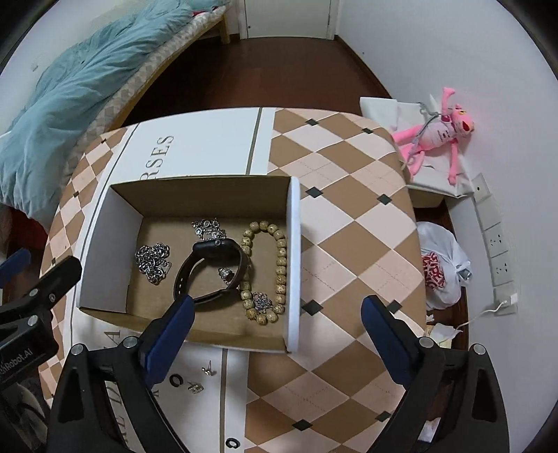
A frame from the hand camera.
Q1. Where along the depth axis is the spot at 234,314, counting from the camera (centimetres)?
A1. 18.2 centimeters

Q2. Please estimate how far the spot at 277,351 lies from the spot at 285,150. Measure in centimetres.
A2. 22.3 centimeters

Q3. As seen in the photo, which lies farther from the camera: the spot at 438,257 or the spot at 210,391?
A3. the spot at 438,257

